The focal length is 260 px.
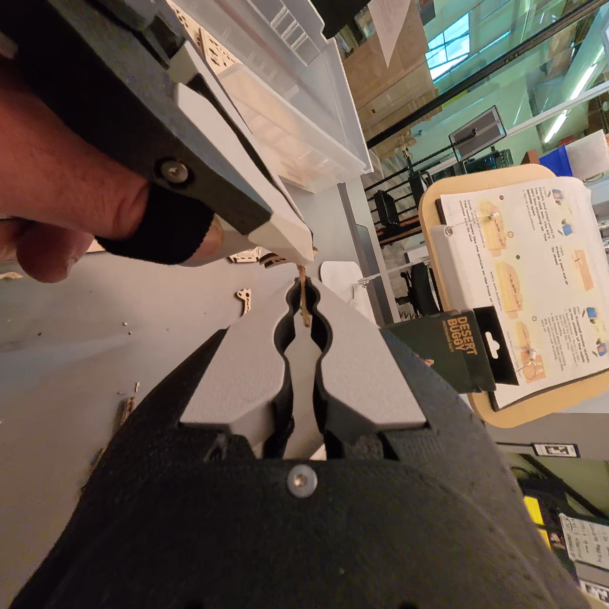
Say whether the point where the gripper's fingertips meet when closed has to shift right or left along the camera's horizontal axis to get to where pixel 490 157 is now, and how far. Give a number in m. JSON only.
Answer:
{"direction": "right", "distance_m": 2.689}

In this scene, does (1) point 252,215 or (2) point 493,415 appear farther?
(2) point 493,415

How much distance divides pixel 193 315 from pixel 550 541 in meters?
2.921

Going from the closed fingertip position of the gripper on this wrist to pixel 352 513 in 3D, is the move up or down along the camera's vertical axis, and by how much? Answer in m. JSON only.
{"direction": "down", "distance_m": 0.052}

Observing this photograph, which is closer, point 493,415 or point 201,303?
point 201,303

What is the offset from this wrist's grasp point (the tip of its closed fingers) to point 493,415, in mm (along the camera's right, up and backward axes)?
(244, -159, -178)

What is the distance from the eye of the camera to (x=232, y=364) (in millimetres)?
79

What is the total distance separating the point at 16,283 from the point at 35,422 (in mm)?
74

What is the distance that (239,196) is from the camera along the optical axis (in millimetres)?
77

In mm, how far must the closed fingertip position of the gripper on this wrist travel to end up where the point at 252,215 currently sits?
69

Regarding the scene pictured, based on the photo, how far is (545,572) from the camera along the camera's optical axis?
0.042 m

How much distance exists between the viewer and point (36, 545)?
12.1cm

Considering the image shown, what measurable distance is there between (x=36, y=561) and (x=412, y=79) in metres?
3.727

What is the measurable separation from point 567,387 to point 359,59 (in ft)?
12.033

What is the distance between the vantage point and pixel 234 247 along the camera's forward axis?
0.391 ft

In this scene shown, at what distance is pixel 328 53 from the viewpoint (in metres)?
0.400

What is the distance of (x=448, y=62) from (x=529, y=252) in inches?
229.86

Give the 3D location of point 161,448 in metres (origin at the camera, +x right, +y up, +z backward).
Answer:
(-0.032, -0.033, -0.058)

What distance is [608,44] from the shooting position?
2596 mm

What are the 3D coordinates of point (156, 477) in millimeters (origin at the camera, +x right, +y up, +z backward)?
(-31, -36, -53)

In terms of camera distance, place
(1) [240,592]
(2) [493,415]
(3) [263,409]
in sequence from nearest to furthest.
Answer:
(1) [240,592], (3) [263,409], (2) [493,415]

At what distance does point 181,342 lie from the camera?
0.656 ft

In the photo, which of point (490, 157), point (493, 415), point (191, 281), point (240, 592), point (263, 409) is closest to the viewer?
point (240, 592)

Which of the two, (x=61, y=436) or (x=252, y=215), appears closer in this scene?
(x=252, y=215)

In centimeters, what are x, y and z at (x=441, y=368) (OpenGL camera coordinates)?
(16.4, -7.7, -30.5)

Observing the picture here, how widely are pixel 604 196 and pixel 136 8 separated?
14.562 ft

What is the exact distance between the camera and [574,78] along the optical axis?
338.4cm
